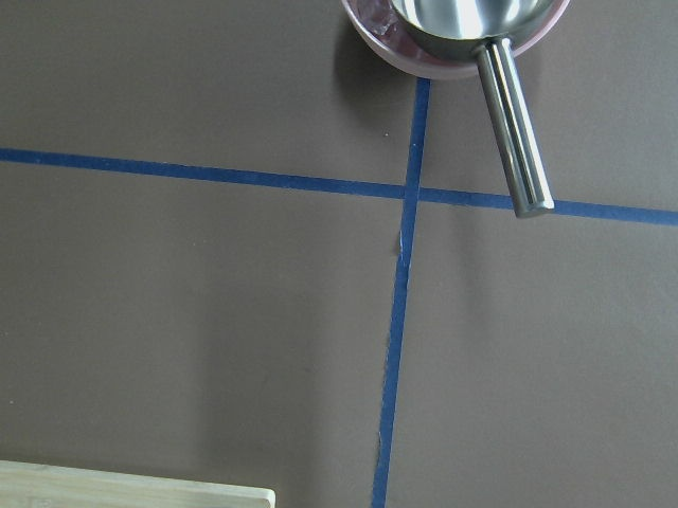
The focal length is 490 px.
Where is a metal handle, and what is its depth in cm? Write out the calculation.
Location: (523, 168)
Edges: (492, 42), (535, 214)
Span in pixels = √((535 - 492)² + (214 - 42)²) = 177 px
Physical span ≈ 9.5 cm
Distance from the camera = focal length · physical span / span in pixels = 490 · 9.5 / 177 = 26.3 cm
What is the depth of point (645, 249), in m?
0.348
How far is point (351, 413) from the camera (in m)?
0.359
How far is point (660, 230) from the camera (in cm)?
34.7
